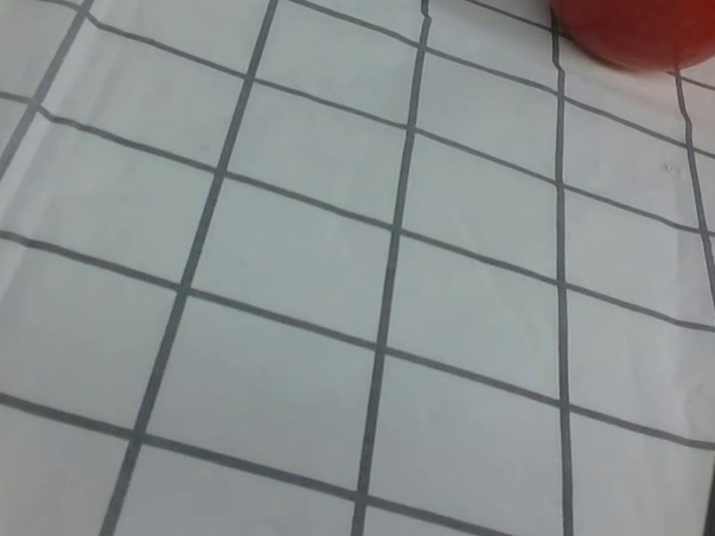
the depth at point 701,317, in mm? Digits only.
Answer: 275
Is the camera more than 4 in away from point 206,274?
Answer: Yes
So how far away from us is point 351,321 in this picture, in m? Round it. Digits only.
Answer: 0.24
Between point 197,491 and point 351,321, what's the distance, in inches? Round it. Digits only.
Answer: 2
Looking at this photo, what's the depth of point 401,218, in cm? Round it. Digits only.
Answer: 26
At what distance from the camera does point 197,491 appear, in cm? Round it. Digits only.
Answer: 20
